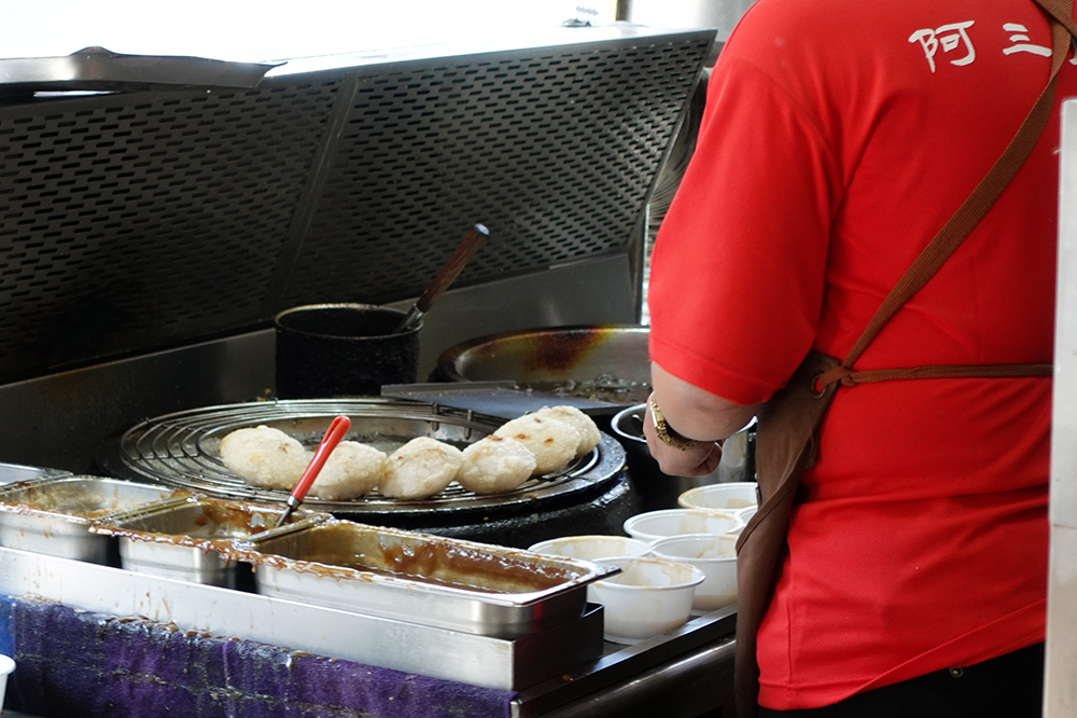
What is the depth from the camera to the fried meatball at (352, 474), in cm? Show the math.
Opposite edges: (356, 441), (328, 500)
Actual size parallel to the image plane ~ 11.3 cm
Size in the image = sqrt((356 - 328)**2 + (500 - 441)**2) = 65 px
Focal length ~ 2360 px
Distance from the camera = focal length * actual size / size in the image = 2360 * 11.3 / 65 = 410.3 cm
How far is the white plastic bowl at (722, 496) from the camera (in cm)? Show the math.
Opposite edges: (678, 499), (756, 496)
Actual size parallel to the image plane ~ 15.4 cm
Size in the image = sqrt((756 - 678)**2 + (499 - 496)**2) = 78 px
Distance from the camera = focal length * actual size / size in the image = 2360 * 15.4 / 78 = 465.9 cm
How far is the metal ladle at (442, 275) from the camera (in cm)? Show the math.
Opposite edges: (484, 224), (404, 331)
Actual size parallel to the image plane ~ 33.0 cm
Size in the image = sqrt((484 - 404)**2 + (331 - 224)**2) = 134 px
Distance from the camera = focal length * actual size / size in the image = 2360 * 33.0 / 134 = 581.2 cm
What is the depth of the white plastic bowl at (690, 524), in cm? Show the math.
Opposite edges: (624, 530), (735, 516)
Actual size parallel to the image plane ~ 20.7 cm
Size in the image = sqrt((735 - 624)**2 + (530 - 516)**2) = 112 px
Distance from the camera = focal length * actual size / size in the image = 2360 * 20.7 / 112 = 436.2 cm
